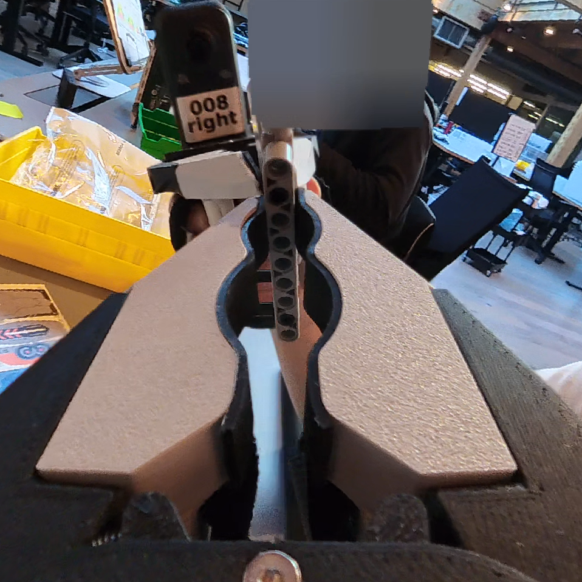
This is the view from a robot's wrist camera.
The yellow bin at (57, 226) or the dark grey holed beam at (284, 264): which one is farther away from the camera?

yellow bin

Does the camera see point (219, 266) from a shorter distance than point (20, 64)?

yes

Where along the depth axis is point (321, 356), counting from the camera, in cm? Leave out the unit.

8.3

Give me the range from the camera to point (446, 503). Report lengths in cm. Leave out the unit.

6.4

